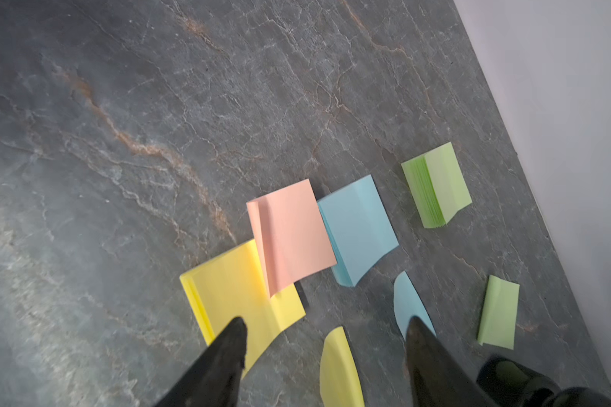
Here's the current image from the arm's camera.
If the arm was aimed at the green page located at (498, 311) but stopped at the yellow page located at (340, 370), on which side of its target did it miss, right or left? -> left
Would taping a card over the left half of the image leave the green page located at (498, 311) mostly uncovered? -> yes
